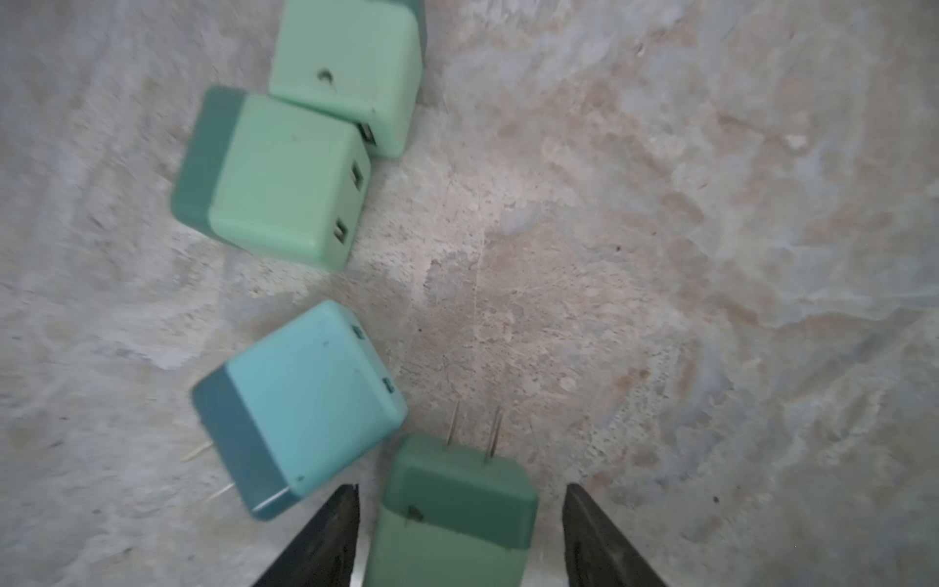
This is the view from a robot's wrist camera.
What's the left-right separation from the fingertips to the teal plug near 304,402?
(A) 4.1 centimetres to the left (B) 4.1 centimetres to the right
(A) 4.1 centimetres to the left
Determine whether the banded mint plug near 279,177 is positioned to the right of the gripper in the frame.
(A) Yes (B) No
(B) No
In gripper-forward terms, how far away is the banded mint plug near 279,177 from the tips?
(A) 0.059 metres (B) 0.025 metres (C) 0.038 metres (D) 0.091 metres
(C) 0.038 metres
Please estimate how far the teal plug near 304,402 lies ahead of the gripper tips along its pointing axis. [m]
0.006 metres.
